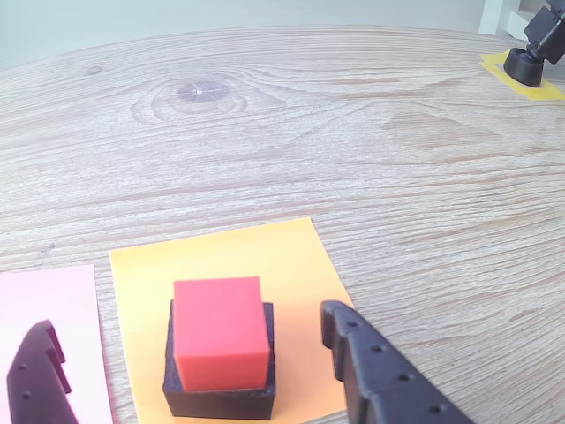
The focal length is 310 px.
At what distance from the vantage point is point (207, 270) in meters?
0.24

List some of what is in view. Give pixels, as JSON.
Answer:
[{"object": "black block", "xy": [220, 395]}, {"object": "red cube", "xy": [220, 331]}]

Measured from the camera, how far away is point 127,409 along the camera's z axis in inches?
7.27
